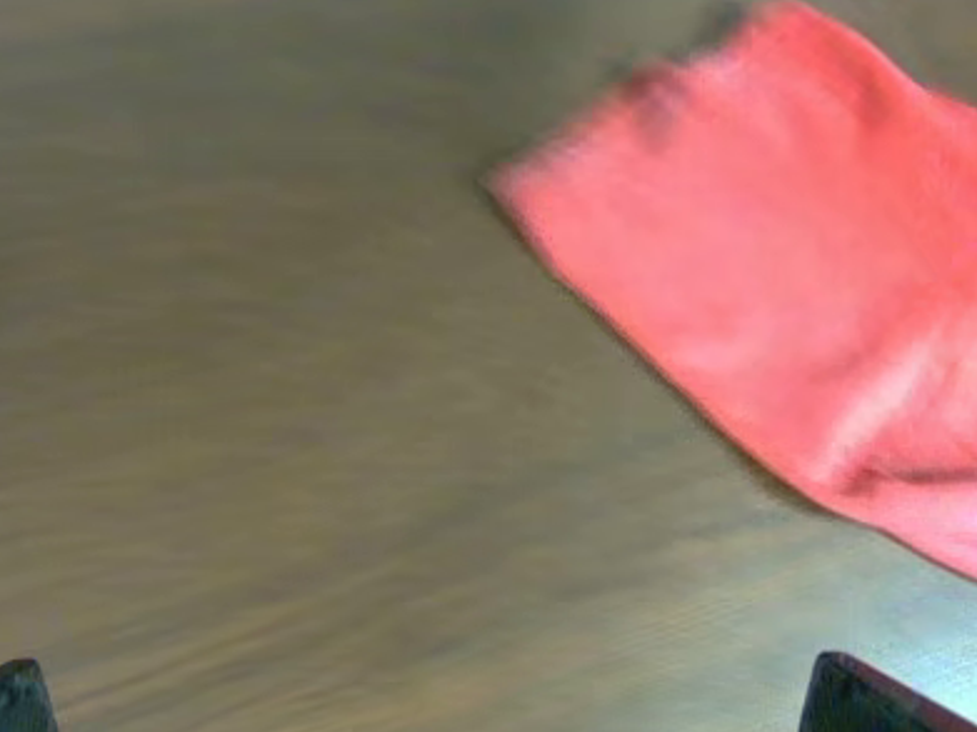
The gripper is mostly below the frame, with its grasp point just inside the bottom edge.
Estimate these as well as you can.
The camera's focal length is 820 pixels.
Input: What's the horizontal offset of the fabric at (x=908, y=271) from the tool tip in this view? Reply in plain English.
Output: To line the gripper up with the fabric at (x=908, y=271), it needs to move 200 millimeters right.
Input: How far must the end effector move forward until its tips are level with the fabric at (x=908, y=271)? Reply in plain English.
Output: Along the tool axis, the fabric at (x=908, y=271) sits beyond the tool tip by 262 millimeters.
